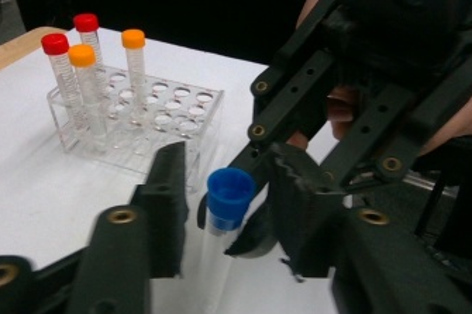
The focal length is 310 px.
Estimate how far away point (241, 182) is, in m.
0.109
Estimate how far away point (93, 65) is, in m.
0.263
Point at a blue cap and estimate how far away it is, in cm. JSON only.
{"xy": [228, 195], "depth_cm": 11.0}
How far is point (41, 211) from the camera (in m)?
0.279
